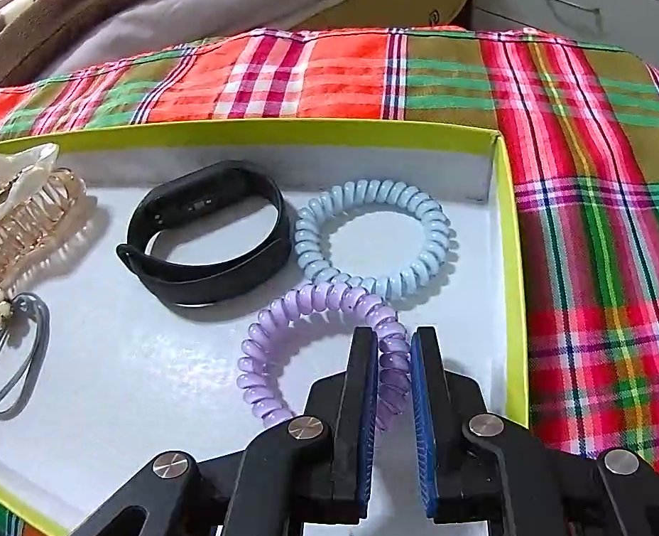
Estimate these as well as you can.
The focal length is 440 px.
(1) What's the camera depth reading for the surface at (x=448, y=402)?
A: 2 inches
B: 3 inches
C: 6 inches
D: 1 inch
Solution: B
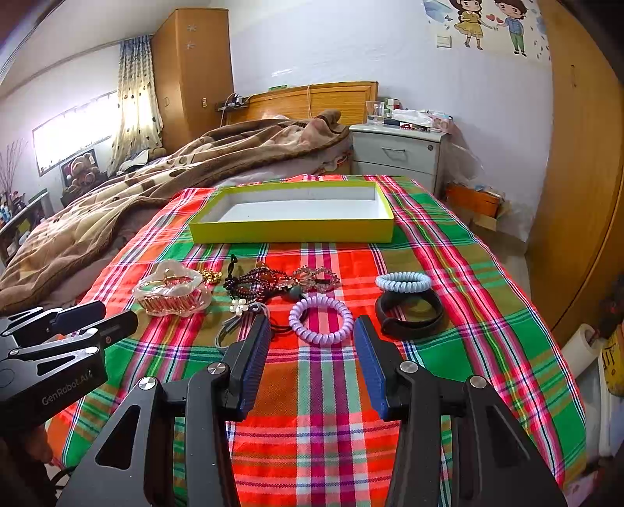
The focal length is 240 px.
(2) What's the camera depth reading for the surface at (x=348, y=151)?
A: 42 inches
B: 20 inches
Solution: A
